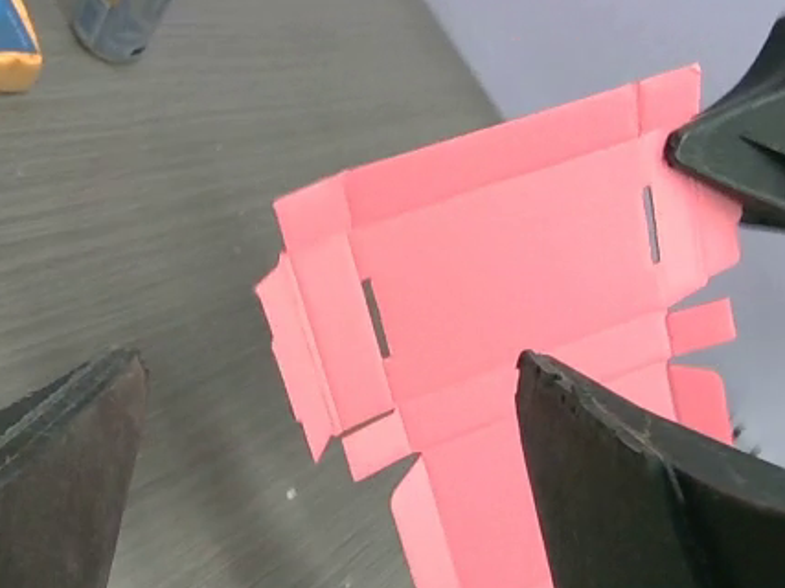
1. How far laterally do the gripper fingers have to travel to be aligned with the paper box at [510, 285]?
70 mm right
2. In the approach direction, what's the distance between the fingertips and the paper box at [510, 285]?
roughly 101 mm
